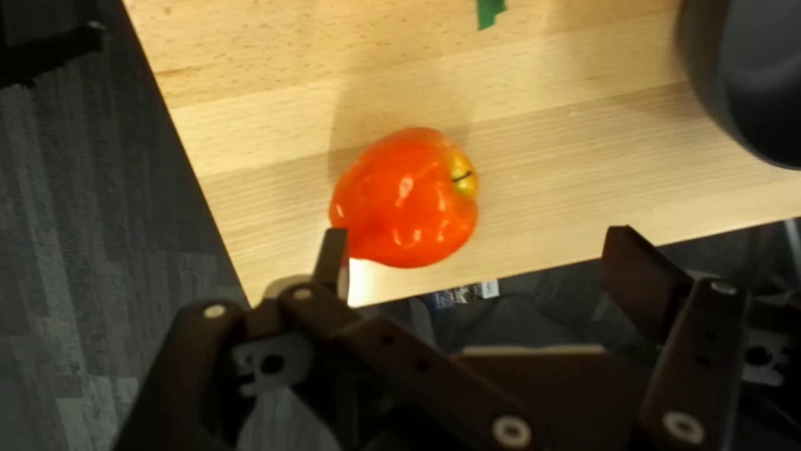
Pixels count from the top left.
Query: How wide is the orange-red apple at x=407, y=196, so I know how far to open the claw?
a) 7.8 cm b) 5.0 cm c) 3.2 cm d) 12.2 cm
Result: a
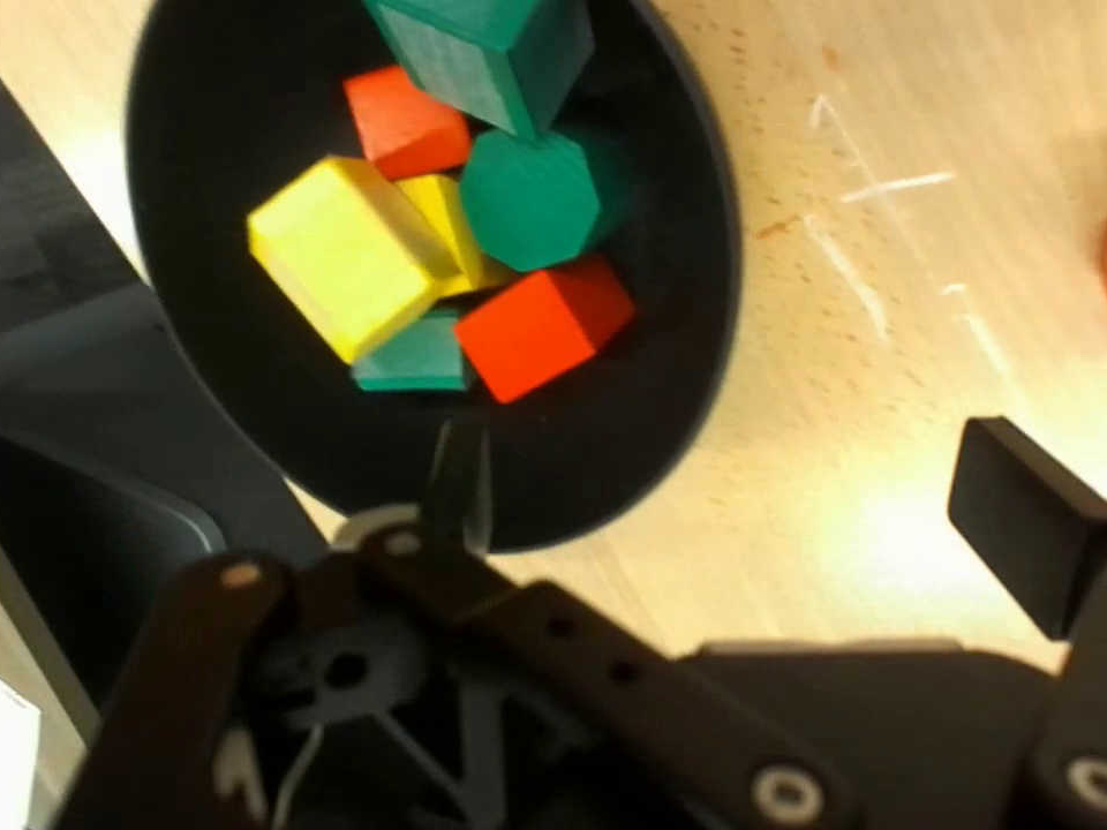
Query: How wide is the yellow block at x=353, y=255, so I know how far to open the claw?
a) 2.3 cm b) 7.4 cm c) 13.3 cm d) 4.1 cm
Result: d
